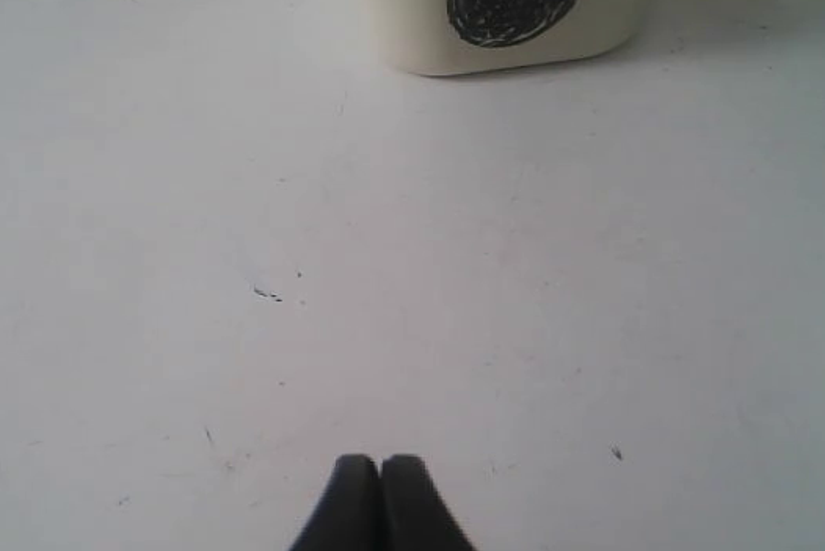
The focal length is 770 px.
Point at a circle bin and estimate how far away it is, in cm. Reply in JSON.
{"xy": [408, 27], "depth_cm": 39.5}
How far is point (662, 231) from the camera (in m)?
0.328
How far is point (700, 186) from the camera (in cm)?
34.7
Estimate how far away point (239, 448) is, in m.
0.267
